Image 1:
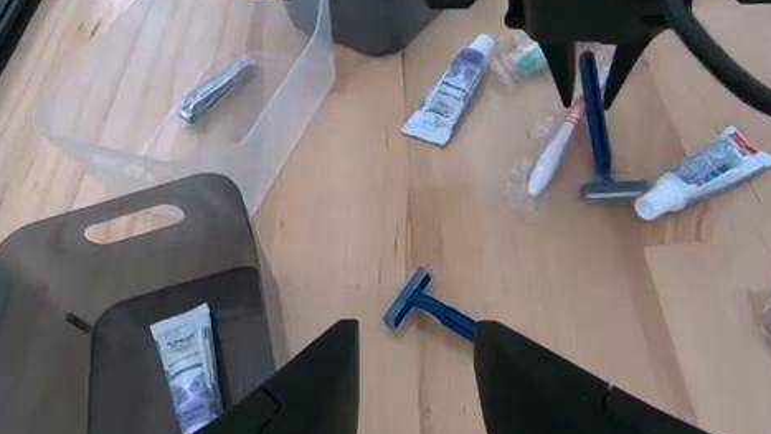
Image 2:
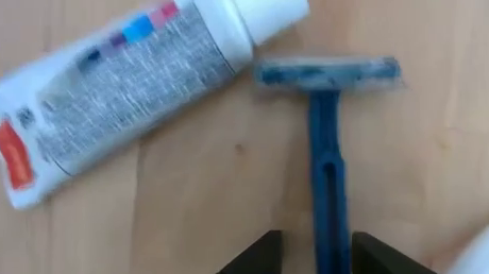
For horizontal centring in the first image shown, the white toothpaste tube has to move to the left.
